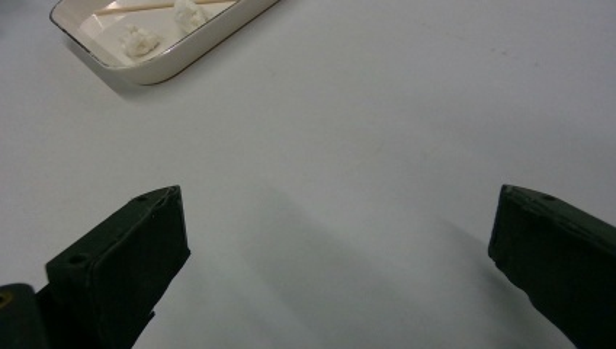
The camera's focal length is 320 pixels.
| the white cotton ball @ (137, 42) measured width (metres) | 0.021 |
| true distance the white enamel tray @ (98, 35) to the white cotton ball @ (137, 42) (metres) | 0.065 |
